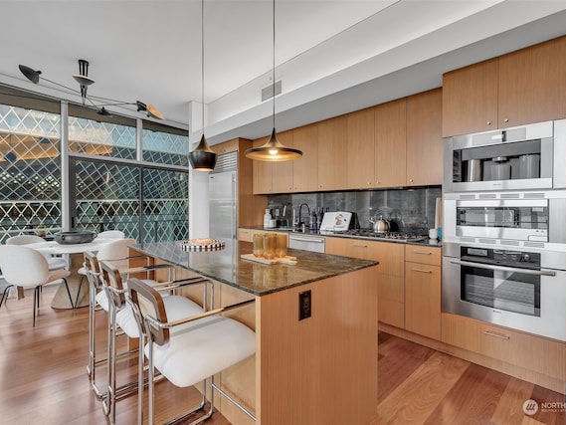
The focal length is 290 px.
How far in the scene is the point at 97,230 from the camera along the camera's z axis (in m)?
4.78

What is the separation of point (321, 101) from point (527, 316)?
2.53 m

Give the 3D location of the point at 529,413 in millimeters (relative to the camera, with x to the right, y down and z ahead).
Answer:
(1502, 1224, 1797)

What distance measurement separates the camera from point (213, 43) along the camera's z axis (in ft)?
10.1

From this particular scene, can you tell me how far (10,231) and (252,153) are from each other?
409 centimetres

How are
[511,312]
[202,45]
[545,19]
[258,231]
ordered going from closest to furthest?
[545,19], [511,312], [202,45], [258,231]

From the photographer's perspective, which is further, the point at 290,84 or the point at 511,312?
the point at 290,84

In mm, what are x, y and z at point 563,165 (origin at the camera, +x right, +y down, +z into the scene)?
(1846, -309, 1945)

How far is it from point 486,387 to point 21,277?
166 inches

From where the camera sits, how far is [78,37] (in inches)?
116

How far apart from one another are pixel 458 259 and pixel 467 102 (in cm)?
127

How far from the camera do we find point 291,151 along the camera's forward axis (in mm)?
1980

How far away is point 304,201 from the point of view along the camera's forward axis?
14.8ft

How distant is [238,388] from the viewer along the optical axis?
166 cm

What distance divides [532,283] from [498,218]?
0.49 meters

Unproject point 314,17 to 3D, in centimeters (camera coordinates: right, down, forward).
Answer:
(29, -180, 268)

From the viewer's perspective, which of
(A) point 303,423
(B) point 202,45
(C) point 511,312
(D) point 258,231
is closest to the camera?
(A) point 303,423

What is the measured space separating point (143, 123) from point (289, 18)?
3717 mm

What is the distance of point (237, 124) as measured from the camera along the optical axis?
4.04 m

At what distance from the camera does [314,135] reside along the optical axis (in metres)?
3.94

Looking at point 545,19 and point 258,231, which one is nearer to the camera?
point 545,19

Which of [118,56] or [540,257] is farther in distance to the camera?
[118,56]

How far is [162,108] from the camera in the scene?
501cm
